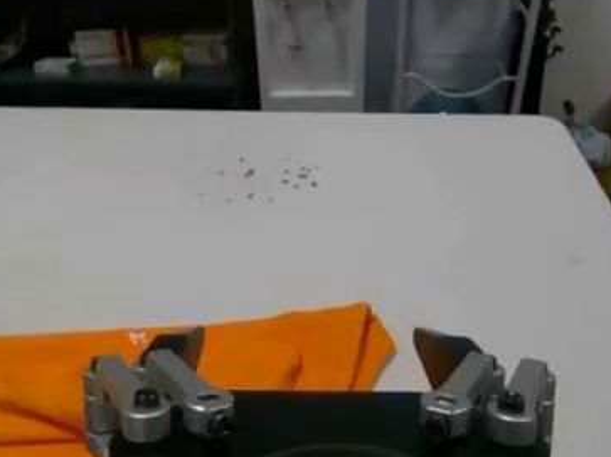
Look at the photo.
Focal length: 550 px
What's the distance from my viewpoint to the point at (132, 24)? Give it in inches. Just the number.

72

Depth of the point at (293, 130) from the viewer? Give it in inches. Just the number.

25

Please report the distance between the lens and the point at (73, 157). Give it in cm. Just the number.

60

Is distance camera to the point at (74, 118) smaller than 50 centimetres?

nope

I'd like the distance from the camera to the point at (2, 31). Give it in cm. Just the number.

187

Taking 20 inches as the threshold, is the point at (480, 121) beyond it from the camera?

yep

